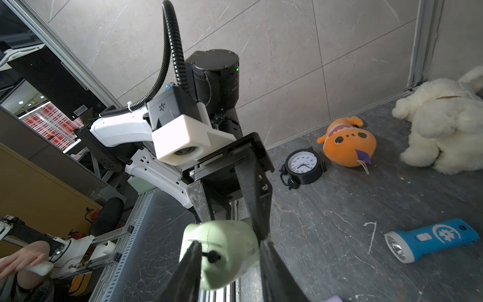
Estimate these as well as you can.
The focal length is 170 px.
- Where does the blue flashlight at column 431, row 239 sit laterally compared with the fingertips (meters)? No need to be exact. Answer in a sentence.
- The lateral shift required before the jaws line up with the blue flashlight at column 431, row 239 is 0.34 meters to the right.
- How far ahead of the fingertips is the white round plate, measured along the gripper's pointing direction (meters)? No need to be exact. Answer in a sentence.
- I can't tell, because I don't see any white round plate.
